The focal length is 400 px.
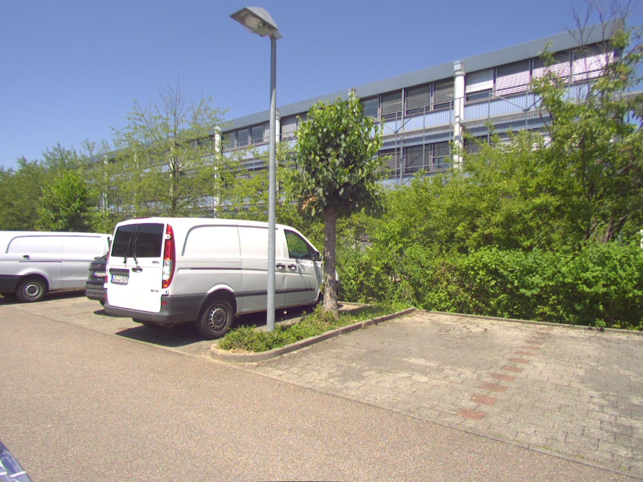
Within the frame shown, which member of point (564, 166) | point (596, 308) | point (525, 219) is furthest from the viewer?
point (564, 166)

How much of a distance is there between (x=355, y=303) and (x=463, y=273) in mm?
2742

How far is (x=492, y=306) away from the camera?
27.4 feet

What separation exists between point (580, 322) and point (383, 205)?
394 centimetres

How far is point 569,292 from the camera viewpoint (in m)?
7.38

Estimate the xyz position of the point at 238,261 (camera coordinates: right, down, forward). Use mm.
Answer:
(-1374, 321, 6527)

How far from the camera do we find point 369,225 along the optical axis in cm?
1245

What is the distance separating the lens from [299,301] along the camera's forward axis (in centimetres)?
792

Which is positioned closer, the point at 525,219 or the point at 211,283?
the point at 211,283

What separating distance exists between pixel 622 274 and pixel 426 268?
3.54m

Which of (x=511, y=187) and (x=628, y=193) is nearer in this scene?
(x=511, y=187)

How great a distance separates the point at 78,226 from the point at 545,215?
13.9 metres

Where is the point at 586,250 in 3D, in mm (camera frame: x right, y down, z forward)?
(4479, 159, 7009)

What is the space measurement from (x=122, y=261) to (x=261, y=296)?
231cm

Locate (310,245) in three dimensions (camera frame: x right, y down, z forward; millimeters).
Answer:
(-239, 82, 8439)

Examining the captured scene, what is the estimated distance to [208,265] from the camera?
6032 millimetres

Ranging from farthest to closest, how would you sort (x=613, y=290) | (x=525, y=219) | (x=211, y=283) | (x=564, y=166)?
1. (x=564, y=166)
2. (x=525, y=219)
3. (x=613, y=290)
4. (x=211, y=283)

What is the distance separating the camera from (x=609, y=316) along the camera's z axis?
7282 mm

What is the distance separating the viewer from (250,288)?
22.2 ft

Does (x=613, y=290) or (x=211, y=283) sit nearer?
(x=211, y=283)

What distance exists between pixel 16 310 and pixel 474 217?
10.9 meters

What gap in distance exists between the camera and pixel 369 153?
709cm

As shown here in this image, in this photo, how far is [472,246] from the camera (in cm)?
946
